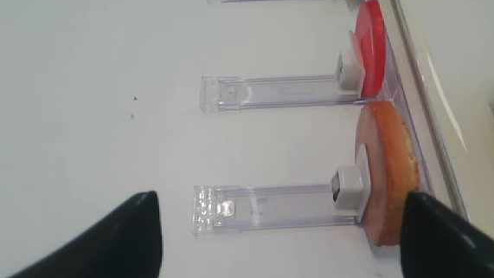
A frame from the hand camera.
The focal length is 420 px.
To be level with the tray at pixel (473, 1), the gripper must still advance 0.376 metres.
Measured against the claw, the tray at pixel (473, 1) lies right.
